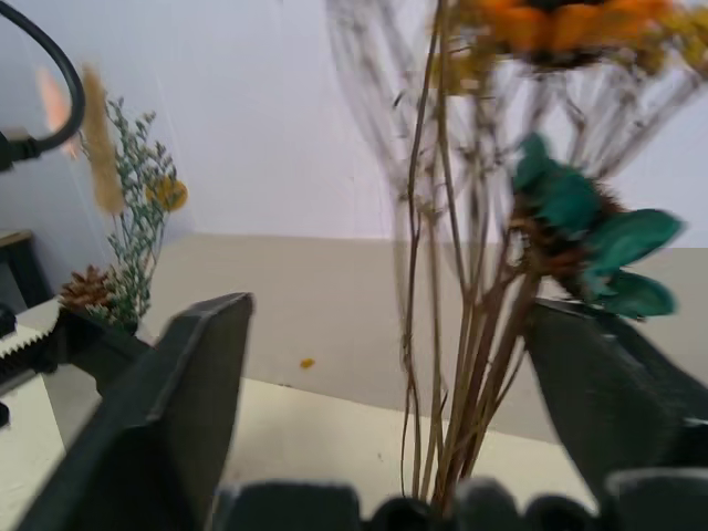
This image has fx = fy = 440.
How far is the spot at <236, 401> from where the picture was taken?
Estimated at 8.8 centimeters.
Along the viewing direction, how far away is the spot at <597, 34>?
Roughly 8.1 centimeters from the viewpoint.
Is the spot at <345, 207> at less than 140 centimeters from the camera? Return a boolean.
True
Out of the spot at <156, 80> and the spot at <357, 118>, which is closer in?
It looks like the spot at <357, 118> is nearer.
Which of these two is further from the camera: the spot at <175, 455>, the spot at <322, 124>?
The spot at <322, 124>, by depth.
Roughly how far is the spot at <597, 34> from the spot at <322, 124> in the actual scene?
~65.9 centimeters
